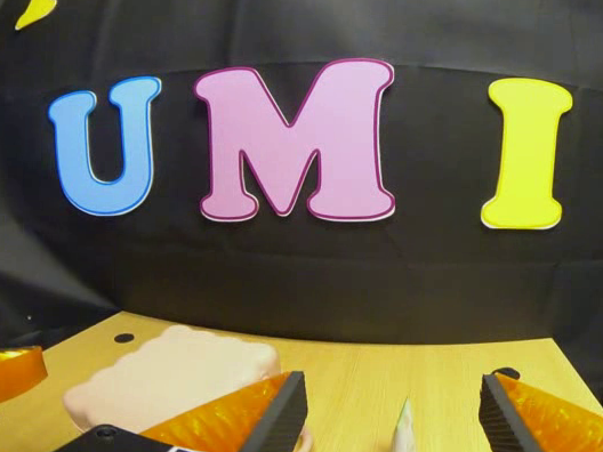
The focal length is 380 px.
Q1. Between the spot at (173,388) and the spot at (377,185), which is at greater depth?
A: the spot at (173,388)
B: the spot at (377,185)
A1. B

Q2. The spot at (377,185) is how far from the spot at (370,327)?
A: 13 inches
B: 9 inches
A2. A

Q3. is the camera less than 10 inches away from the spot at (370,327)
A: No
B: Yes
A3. A

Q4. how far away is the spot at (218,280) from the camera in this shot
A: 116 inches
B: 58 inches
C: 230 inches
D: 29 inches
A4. D

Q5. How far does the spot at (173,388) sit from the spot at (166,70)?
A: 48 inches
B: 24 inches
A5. B

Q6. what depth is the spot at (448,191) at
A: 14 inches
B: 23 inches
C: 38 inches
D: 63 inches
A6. B

